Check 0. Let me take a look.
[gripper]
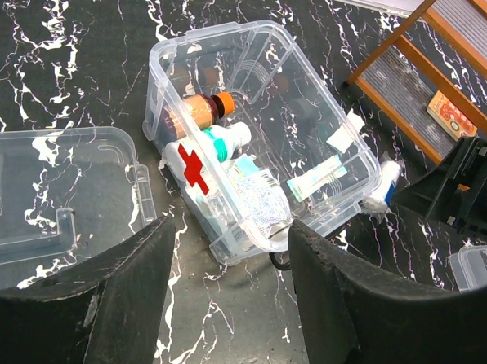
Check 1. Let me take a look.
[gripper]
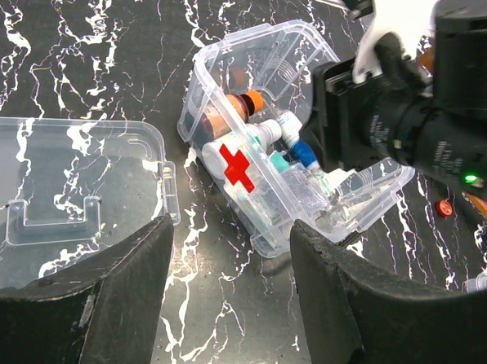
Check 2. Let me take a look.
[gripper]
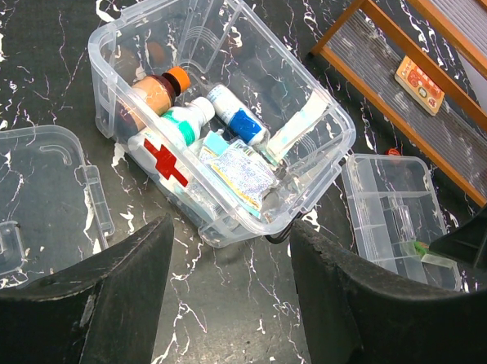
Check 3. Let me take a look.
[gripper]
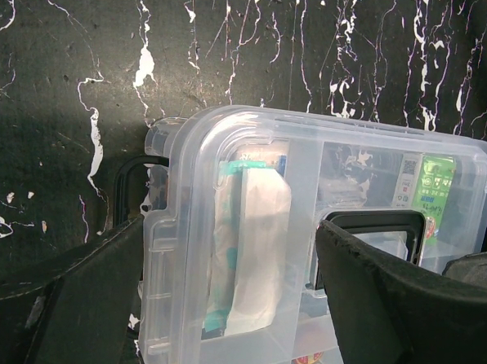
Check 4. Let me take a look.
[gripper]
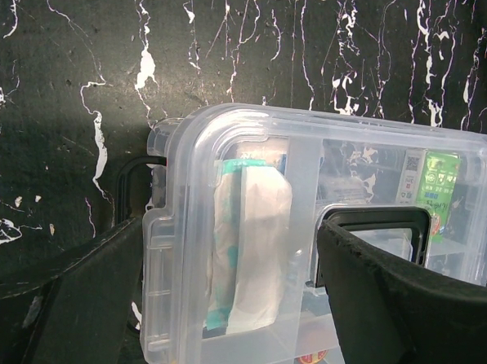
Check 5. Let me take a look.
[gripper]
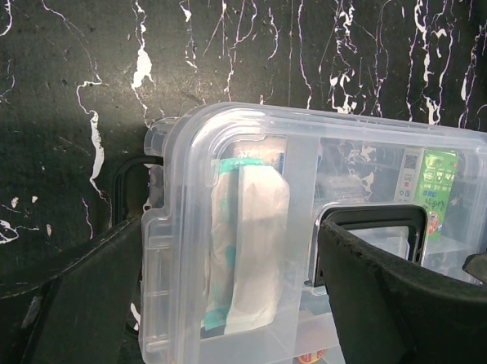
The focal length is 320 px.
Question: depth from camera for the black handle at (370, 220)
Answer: 16.9 cm

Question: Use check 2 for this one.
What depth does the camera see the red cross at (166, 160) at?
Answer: 28.9 cm

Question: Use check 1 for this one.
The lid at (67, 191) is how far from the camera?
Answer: 32.2 cm

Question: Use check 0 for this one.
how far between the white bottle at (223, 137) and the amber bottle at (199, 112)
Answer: 4.1 cm

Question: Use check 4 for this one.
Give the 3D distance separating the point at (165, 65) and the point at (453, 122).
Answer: 33.9 cm

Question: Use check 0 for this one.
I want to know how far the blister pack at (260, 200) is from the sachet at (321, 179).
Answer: 9.2 cm

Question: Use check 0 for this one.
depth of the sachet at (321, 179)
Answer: 39.7 cm

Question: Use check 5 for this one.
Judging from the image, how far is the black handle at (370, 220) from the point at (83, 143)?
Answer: 19.3 cm

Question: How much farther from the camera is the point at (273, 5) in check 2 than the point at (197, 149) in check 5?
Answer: 39.2 cm

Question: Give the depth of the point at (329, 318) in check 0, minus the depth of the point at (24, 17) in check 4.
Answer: -11.1 cm

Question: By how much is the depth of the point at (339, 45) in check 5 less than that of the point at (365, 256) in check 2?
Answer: 13.3 cm

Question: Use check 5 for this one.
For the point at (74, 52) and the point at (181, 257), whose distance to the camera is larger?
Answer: the point at (74, 52)

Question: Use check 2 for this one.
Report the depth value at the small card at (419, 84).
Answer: 57.9 cm

